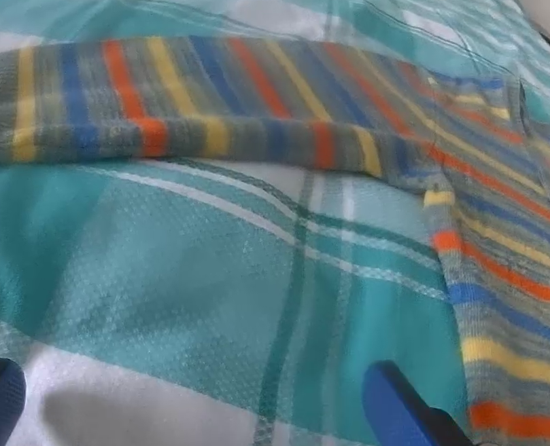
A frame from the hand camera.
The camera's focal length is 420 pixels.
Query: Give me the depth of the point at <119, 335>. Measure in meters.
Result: 0.117 m
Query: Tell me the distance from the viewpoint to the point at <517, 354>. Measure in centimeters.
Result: 15.3 cm
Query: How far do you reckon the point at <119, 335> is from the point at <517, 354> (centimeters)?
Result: 15.9 cm
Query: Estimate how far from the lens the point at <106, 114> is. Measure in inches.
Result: 7.0 in
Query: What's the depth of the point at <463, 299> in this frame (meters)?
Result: 0.164 m
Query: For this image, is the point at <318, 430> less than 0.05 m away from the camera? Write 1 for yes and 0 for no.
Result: 0
